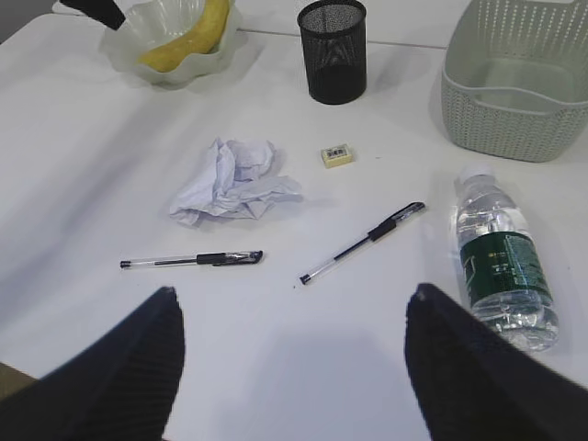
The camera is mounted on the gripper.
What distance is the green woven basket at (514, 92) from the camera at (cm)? About 41.8 cm from the camera.
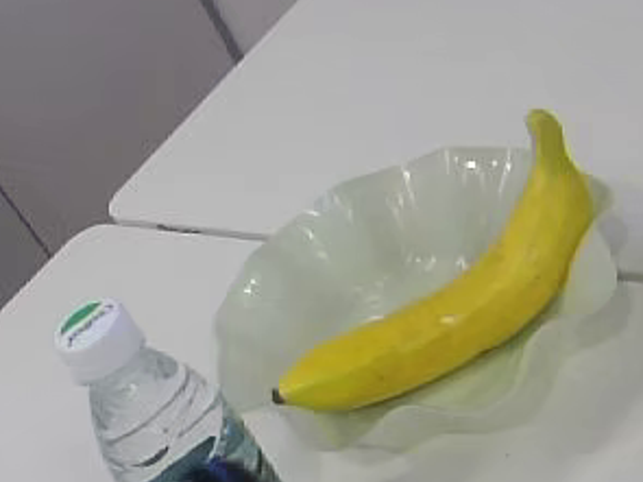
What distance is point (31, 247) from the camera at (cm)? About 150.9 cm from the camera.
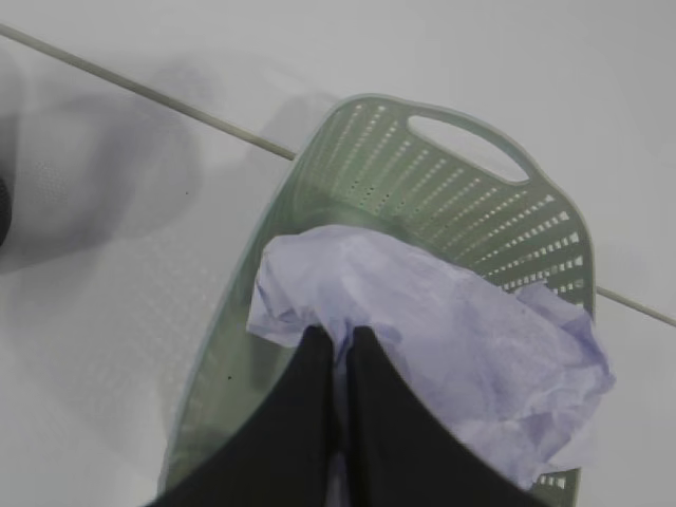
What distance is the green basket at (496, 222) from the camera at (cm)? About 28.8 cm from the camera.
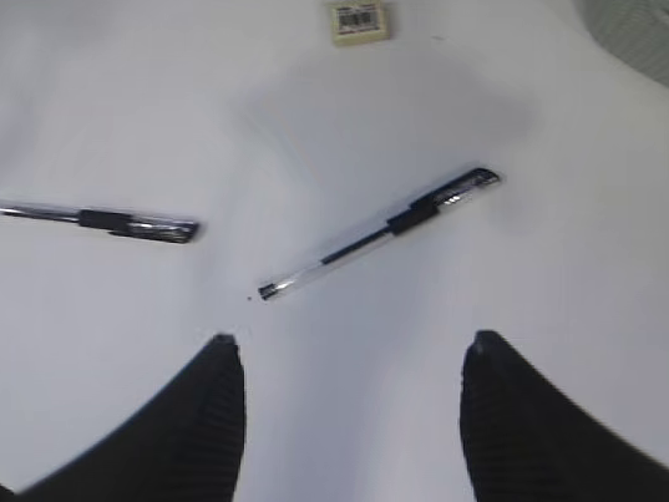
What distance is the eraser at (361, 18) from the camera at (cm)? About 34.9 cm from the camera.
